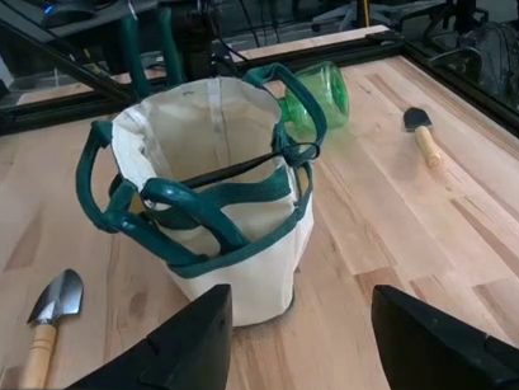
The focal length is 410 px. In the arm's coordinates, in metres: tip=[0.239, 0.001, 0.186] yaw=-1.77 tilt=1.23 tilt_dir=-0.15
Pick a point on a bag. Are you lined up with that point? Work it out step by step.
Bag: at (210, 202)
Going straight down, the gripper lands: below the picture
Offset right in the picture ≈ -0.056 m
Offset up in the picture ≈ 0.129 m
Picture right, in the arm's axes = (cos(yaw), sin(yaw)) = (cos(-1.77), sin(-1.77)) = (-0.198, -0.980)
Picture up, in the arm's axes = (-sin(yaw), cos(yaw)) = (0.980, -0.198)
Move = offset right × picture right + offset up × picture up = -0.056 × (-0.198, -0.980) + 0.129 × (0.980, -0.198) = (0.138, 0.029) m
Goal = tip + move = (0.239, 0.001) + (0.138, 0.029) = (0.377, 0.030) m
Distance to move = √(0.138² + 0.029²) = 0.141 m
Lined up (within 0.02 m)? 0.141 ≥ 0.02, so no
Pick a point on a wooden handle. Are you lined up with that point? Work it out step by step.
Wooden handle: at (430, 150)
Going straight down, the gripper lands: below the picture
Offset right in the picture ≈ 0.159 m
Offset up in the picture ≈ 0.370 m
Picture right, in the arm's axes = (cos(yaw), sin(yaw)) = (cos(-1.77), sin(-1.77)) = (-0.198, -0.980)
Picture up, in the arm's axes = (-sin(yaw), cos(yaw)) = (0.980, -0.198)
Move = offset right × picture right + offset up × picture up = 0.159 × (-0.198, -0.980) + 0.370 × (0.980, -0.198) = (0.331, -0.229) m
Goal = tip + move = (0.239, 0.001) + (0.331, -0.229) = (0.570, -0.228) m
Distance to move = √(0.331² + (-0.229)²) = 0.402 m
Lined up (within 0.02 m)? 0.402 ≥ 0.02, so no
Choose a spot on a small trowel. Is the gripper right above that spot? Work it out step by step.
Small trowel: at (61, 297)
Going straight down, the gripper lands: below the picture
Offset right in the picture ≈ -0.242 m
Offset up in the picture ≈ 0.185 m
Picture right, in the arm's axes = (cos(yaw), sin(yaw)) = (cos(-1.77), sin(-1.77)) = (-0.198, -0.980)
Picture up, in the arm's axes = (-sin(yaw), cos(yaw)) = (0.980, -0.198)
Move = offset right × picture right + offset up × picture up = -0.242 × (-0.198, -0.980) + 0.185 × (0.980, -0.198) = (0.229, 0.201) m
Goal = tip + move = (0.239, 0.001) + (0.229, 0.201) = (0.468, 0.202) m
Distance to move = √(0.229² + 0.201²) = 0.305 m
Lined up (within 0.02 m)? 0.305 ≥ 0.02, so no
